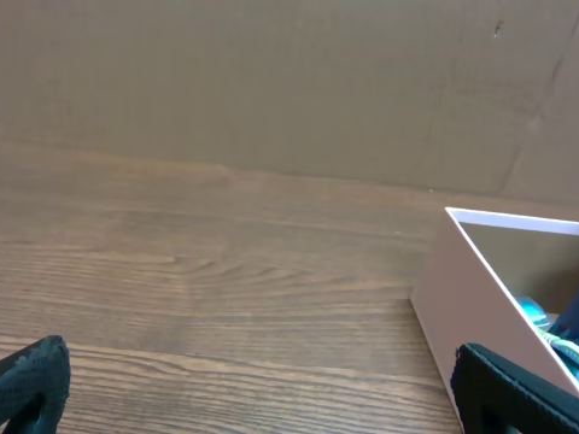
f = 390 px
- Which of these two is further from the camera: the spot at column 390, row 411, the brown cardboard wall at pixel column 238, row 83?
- The brown cardboard wall at pixel column 238, row 83.
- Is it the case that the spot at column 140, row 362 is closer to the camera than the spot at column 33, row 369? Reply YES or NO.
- NO
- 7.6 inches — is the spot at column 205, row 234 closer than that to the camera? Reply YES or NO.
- NO
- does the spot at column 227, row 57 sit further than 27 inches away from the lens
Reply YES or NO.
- NO
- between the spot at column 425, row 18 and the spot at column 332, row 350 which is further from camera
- The spot at column 425, row 18, by depth.
